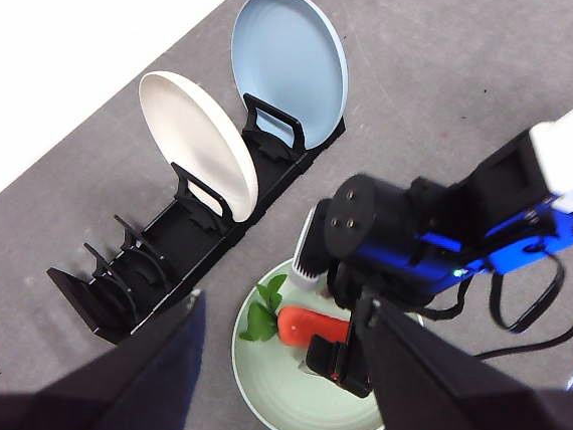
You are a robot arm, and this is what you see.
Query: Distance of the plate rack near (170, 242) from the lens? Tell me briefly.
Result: From the lens, the plate rack near (170, 242) is about 61.0 cm away.
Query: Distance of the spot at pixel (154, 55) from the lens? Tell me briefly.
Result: From the lens, the spot at pixel (154, 55) is about 84.9 cm away.
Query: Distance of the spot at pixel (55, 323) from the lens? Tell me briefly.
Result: From the lens, the spot at pixel (55, 323) is about 59.3 cm away.
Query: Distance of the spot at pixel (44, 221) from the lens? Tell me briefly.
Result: From the lens, the spot at pixel (44, 221) is about 69.4 cm away.
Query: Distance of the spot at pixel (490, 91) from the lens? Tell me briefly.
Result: From the lens, the spot at pixel (490, 91) is about 62.4 cm away.
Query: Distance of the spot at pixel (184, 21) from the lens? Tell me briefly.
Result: From the lens, the spot at pixel (184, 21) is about 85.6 cm away.
